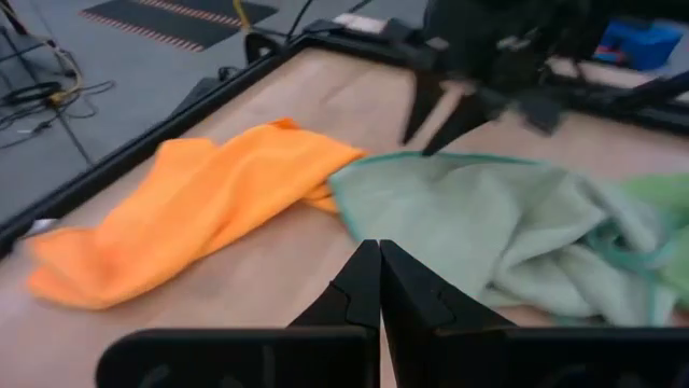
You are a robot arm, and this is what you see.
Query: Determine whether pixel x=507, y=96 or pixel x=427, y=179 is closer to the camera.
Result: pixel x=507, y=96
Query: Determine whether pixel x=510, y=369 or pixel x=601, y=105 is closer to the camera.
Result: pixel x=510, y=369
Query: Determine whether pixel x=44, y=116 or pixel x=45, y=244 is closer to the camera.
Result: pixel x=45, y=244
